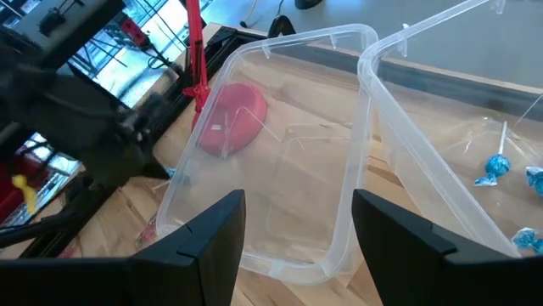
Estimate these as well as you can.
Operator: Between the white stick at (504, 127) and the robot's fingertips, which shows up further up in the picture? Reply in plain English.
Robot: The white stick at (504, 127) is further up in the picture.
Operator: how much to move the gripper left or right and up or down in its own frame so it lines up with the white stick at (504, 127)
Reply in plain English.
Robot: To center the white stick at (504, 127) on the tool axis, the gripper moves 252 millimetres to the right and 27 millimetres down.
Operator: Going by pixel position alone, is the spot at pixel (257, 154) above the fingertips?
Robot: Yes.
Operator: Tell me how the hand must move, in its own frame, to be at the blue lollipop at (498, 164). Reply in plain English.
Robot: In gripper coordinates, the offset from the fingertips to the blue lollipop at (498, 164) is 224 millimetres to the right, 58 millimetres down and 172 millimetres forward.
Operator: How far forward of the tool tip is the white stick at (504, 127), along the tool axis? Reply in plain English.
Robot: The approach-axis offset between the TCP and the white stick at (504, 127) is 212 millimetres.
